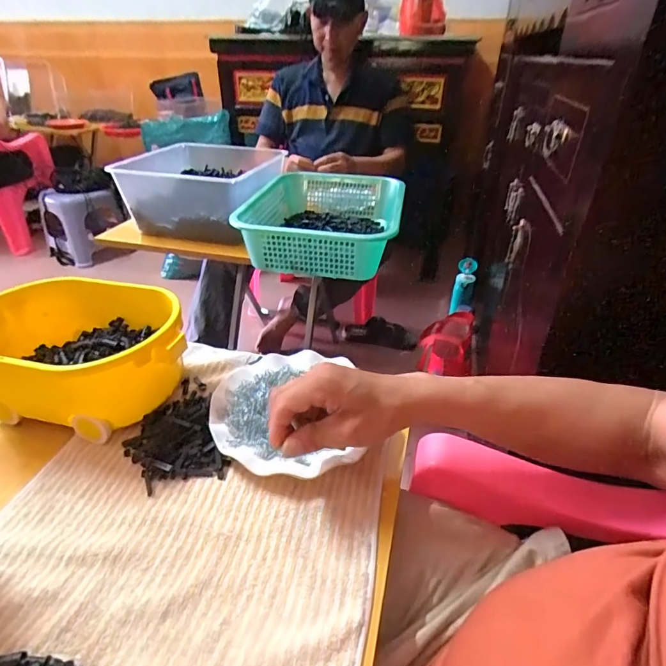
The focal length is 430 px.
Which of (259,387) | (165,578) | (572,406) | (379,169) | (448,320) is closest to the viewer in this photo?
(165,578)

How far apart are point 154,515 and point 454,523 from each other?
283mm

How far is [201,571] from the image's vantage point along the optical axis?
0.34m

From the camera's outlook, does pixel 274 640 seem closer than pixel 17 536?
Yes

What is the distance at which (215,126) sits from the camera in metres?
1.66

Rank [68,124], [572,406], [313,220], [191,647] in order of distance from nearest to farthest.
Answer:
[191,647], [572,406], [313,220], [68,124]

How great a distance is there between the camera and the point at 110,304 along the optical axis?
535 millimetres

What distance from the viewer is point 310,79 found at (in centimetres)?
136.1

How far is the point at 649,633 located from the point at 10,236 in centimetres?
256.5

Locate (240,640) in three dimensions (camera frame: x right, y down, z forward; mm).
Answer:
(-65, 218, 304)

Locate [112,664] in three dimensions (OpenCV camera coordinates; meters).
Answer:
(-0.149, 0.224, 0.291)

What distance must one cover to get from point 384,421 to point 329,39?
1.25 metres

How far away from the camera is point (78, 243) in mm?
1921

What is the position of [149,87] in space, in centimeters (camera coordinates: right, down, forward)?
(-90.5, -120.7, 211.5)

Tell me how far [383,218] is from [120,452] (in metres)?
0.80

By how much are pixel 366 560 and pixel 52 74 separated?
2.60 metres

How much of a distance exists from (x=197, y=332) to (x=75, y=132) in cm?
163.7

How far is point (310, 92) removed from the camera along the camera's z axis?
55.12 inches

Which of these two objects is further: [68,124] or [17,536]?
[68,124]

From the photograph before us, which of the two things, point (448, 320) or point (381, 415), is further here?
point (448, 320)

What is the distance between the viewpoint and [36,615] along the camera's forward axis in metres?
0.31

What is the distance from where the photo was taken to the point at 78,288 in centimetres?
52.7

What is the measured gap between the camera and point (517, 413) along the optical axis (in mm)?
390
